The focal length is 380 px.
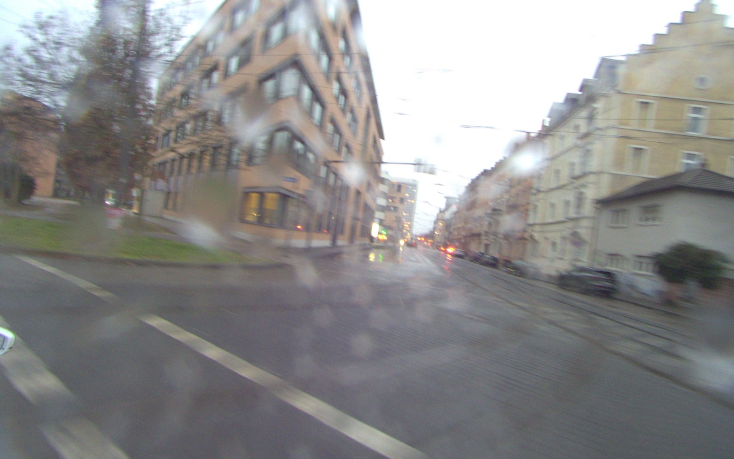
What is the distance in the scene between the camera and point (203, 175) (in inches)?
1272

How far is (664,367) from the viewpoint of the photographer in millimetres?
6627

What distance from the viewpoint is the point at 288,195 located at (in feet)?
72.2

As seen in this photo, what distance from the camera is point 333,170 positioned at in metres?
33.8

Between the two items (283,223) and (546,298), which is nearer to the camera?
(546,298)

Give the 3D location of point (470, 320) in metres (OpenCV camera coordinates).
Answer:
(2.25, 1.72, 8.32)

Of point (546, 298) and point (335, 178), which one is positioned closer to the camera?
point (546, 298)

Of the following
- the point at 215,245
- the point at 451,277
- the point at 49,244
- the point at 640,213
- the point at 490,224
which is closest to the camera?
the point at 49,244

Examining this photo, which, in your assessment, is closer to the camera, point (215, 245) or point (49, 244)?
point (49, 244)

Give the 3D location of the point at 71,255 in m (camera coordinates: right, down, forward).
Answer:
(-8.05, 0.41, 10.22)

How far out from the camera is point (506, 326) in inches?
325

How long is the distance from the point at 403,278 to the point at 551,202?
102 feet

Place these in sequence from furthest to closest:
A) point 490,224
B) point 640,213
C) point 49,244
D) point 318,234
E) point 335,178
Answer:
point 490,224 → point 335,178 → point 318,234 → point 640,213 → point 49,244

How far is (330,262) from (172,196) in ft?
92.5

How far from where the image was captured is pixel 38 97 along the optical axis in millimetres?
11018

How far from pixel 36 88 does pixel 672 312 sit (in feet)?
88.7

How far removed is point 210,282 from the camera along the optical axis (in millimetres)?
8514

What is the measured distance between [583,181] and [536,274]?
28.2 ft

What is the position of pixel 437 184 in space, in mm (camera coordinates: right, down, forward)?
(8568, -6590, 46721)

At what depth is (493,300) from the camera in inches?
491

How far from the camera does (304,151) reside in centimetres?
2485

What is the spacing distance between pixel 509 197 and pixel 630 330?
168 ft

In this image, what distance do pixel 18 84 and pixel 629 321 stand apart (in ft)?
64.0
